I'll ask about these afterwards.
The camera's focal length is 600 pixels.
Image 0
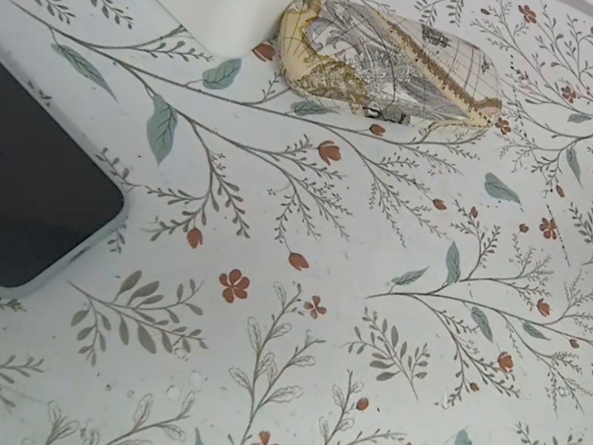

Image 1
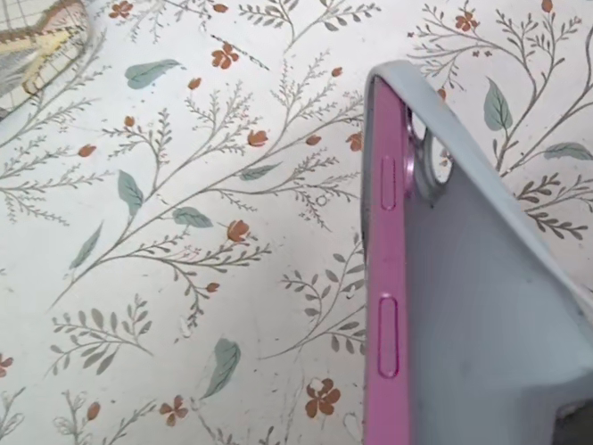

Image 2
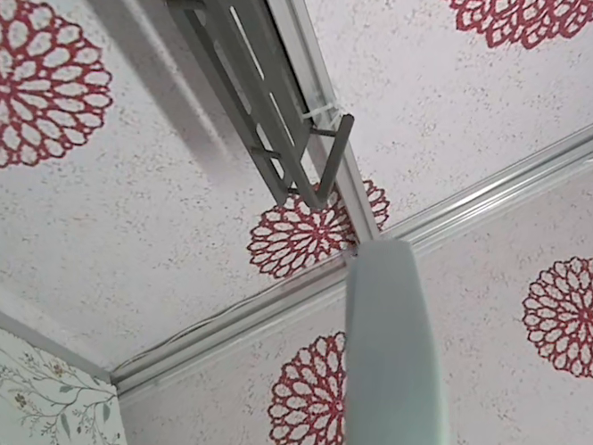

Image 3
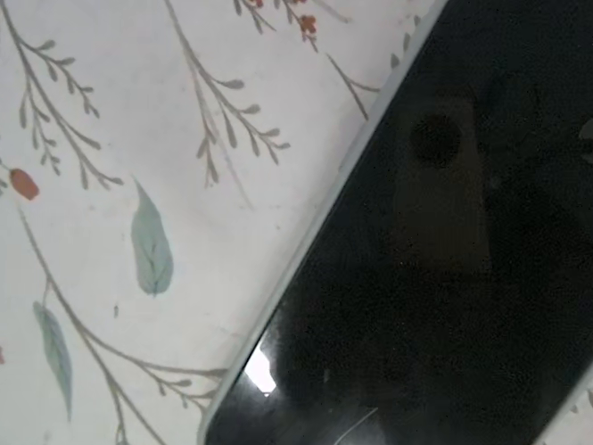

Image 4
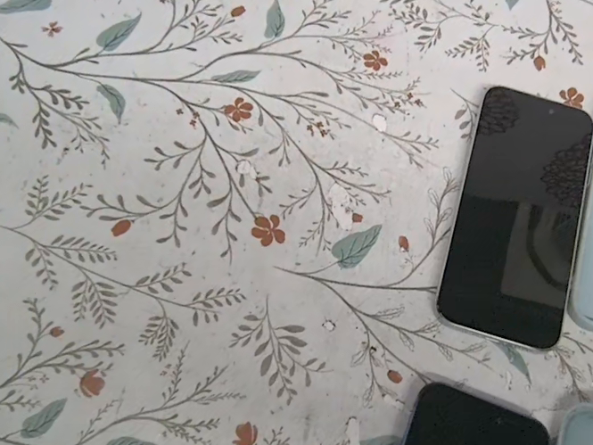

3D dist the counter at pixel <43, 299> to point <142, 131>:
102mm.
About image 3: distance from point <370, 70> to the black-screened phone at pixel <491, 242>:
47mm.
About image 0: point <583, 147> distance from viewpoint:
452mm.
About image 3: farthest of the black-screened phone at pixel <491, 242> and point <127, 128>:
Point <127, 128>.
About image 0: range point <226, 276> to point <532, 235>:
214mm.
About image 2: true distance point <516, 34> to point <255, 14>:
327mm.
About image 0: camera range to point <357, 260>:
347mm.
